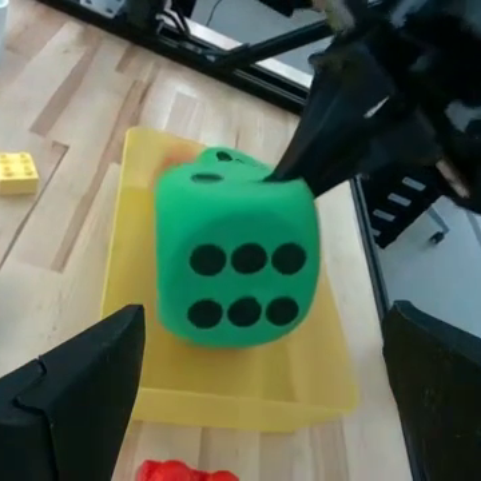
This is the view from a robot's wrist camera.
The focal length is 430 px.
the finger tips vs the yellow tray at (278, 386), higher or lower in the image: Higher
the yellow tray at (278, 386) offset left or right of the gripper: Right: 37 millimetres
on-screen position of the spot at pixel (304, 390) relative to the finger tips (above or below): Below
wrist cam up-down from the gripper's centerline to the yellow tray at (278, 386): Down: 180 millimetres
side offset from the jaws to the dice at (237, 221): Left: 4 millimetres
